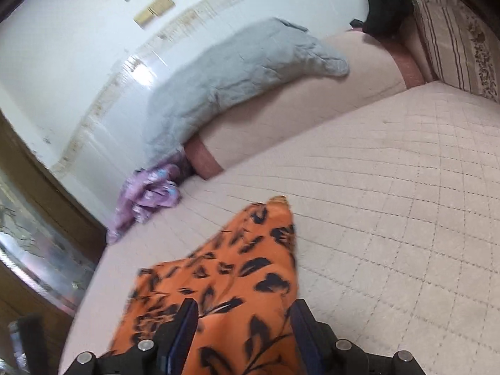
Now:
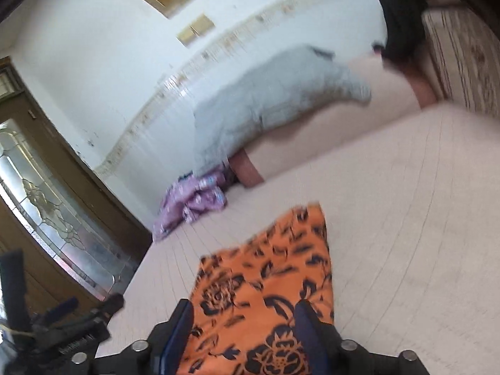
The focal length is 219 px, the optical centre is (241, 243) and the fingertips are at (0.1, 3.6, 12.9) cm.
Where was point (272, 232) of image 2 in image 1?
[220, 241]
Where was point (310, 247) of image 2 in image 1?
[266, 258]
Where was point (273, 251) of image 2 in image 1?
[219, 265]
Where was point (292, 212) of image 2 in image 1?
[246, 213]
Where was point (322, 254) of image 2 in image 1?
[281, 266]
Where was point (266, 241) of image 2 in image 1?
[212, 253]
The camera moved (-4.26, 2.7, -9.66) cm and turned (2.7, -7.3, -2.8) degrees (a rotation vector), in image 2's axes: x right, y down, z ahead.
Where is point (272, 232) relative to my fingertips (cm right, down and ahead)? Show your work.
In image 1: (220, 241)
Lens distortion: small
Without the rotation = (220, 241) rotated by (-2.7, 7.3, 2.8) degrees = (248, 251)
Disparity in x = 248 - 272 = -24 px
Pixels from centre = 248 - 241 = 7 px
Depth = (focal length * move right - pixels from centre * move ahead) / disparity = (219 * (-4.26) - 7 * (-9.66)) / (-24) = (-932.94 - (-67.62)) / (-24) = -865.32 / (-24) = 36.1 cm
Right of the camera = (x - centre x) * depth / focal length = (272 - 241) * 36.1 / 219 = 5.1 cm
Down from the camera = (y - centre y) * depth / focal length = (232 - 243) * 36.1 / 219 = -1.8 cm
Offset = (right, down, depth) - fingertips = (5.1, -1.8, 36.1) - (0.1, 3.6, 12.9) = (5.0, -5.4, 23.2) cm
Would closing now pinch that exact spot? no
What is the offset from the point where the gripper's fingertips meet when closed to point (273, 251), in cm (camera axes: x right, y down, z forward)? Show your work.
In image 1: (219, 265)
Lens distortion: small
Without the rotation = (219, 265) rotated by (-2.7, 7.3, 2.8) degrees = (246, 275)
Disparity in x = 246 - 273 = -27 px
Pixels from centre = 246 - 241 = 5 px
Depth = (focal length * move right - pixels from centre * move ahead) / disparity = (219 * (-4.26) - 5 * (-9.66)) / (-27) = (-932.94 - (-48.3)) / (-27) = -884.64 / (-27) = 32.8 cm
Right of the camera = (x - centre x) * depth / focal length = (273 - 241) * 32.8 / 219 = 4.8 cm
Down from the camera = (y - centre y) * depth / focal length = (251 - 243) * 32.8 / 219 = 1.2 cm
Offset = (right, down, depth) - fingertips = (4.8, 1.2, 32.8) - (0.1, 3.6, 12.9) = (4.7, -2.4, 19.9) cm
Would closing now pinch that exact spot? no
